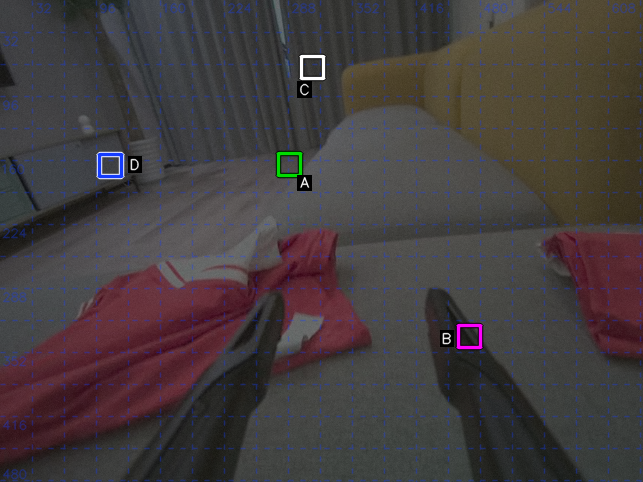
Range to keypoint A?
Approx. 3.05m.
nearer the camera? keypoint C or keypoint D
Keypoint D.
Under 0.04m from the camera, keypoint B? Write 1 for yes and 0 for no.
0
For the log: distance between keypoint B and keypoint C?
Approx. 3.75m.
